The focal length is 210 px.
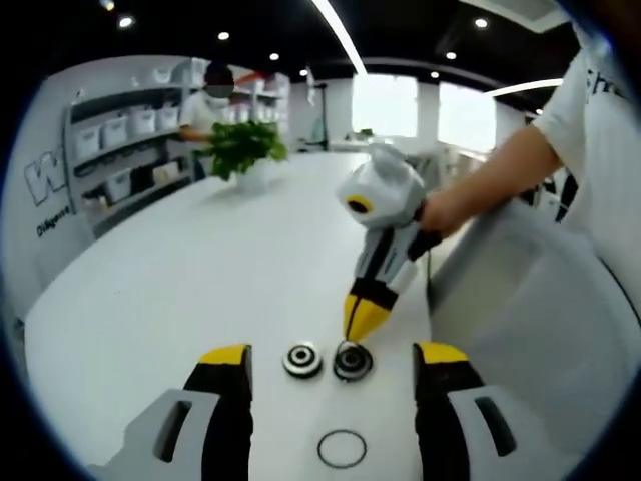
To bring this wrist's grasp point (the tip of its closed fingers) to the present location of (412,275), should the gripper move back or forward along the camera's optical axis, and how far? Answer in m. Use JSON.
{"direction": "forward", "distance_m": 0.073}

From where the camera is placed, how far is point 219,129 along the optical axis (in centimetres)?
66.1

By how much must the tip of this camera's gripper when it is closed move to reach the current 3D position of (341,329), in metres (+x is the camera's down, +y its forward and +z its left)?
(0.048, 0.142, -0.014)

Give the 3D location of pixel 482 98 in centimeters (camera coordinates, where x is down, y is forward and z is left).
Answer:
(-349.2, 311.8, -367.3)

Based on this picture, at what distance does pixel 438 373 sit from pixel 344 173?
1033 mm

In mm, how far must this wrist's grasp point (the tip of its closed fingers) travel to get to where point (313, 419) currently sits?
120

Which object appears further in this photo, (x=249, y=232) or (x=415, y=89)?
(x=415, y=89)

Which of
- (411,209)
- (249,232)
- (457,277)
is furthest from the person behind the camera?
(249,232)

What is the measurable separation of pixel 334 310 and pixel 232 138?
2.303ft

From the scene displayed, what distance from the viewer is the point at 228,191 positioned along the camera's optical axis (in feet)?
2.725

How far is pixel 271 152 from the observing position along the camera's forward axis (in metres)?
0.726

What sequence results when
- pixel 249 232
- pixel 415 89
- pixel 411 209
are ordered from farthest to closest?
pixel 415 89 → pixel 249 232 → pixel 411 209

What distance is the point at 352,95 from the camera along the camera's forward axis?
418.2cm

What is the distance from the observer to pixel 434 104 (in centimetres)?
377.8

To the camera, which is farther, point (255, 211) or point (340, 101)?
point (340, 101)

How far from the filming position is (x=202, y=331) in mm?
245

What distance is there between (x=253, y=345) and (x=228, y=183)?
953 mm

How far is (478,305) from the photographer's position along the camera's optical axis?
225 mm

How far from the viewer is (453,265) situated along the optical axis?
28.9 cm

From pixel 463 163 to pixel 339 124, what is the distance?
3.030m

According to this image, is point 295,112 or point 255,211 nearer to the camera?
point 255,211

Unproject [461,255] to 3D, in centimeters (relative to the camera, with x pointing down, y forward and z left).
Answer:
(1.4, 27.7, -20.2)

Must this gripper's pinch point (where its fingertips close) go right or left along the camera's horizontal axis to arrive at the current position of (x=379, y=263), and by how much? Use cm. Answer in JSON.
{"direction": "right", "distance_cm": 5.3}

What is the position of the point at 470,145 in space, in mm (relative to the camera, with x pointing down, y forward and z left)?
(-2412, 3885, -3442)

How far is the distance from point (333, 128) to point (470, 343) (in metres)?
5.372

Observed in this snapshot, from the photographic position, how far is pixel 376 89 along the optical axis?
3.975 metres

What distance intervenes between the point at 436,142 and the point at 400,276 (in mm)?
5393
